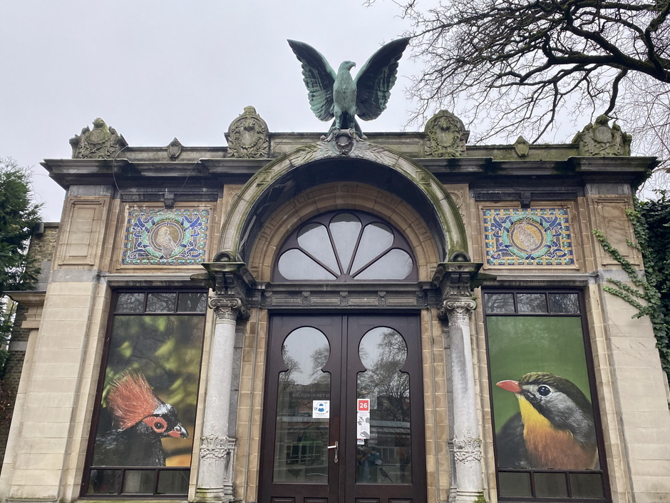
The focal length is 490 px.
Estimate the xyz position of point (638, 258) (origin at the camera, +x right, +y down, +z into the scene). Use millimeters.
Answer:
(4756, 111, 7652)

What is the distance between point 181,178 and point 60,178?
6.84 feet

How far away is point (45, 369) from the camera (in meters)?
7.56

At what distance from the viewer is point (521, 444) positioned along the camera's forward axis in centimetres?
721

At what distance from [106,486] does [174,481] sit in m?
1.02

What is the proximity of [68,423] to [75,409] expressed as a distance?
215 mm

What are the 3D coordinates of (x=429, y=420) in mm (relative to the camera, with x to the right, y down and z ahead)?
(1408, 2516, 7300)

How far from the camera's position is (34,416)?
24.1ft

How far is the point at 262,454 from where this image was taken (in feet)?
24.5

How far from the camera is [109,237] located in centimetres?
835

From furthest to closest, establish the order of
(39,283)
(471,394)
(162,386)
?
1. (39,283)
2. (162,386)
3. (471,394)

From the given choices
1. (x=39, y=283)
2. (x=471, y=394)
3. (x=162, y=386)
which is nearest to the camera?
(x=471, y=394)

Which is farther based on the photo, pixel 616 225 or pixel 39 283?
pixel 39 283

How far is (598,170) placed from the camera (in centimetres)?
795

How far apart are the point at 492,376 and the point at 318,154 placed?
14.2 feet

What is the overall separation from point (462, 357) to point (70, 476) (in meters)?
5.87

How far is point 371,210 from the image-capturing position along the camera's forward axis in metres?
8.48

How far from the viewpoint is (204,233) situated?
8.35 metres

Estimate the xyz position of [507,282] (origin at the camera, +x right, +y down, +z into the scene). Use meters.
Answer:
(2.75, 0.49, 7.80)

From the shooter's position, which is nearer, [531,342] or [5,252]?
[531,342]

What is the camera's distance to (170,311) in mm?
8142

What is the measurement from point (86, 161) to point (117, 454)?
4.75 metres
